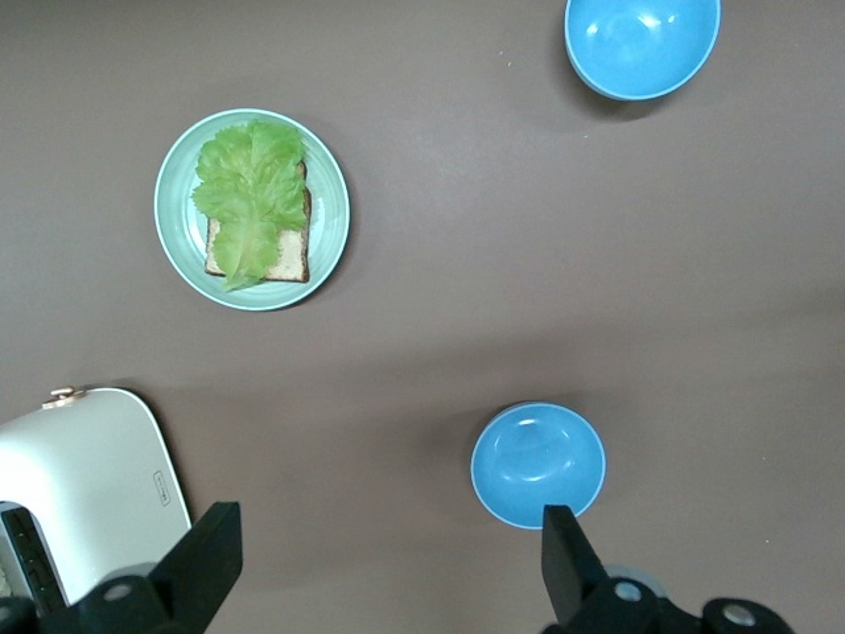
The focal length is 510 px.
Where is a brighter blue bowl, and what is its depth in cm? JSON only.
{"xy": [635, 49], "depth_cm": 49.4}
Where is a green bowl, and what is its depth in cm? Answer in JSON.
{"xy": [182, 227], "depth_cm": 52.3}
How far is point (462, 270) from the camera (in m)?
0.54
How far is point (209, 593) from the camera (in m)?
0.13
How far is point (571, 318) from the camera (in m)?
0.54
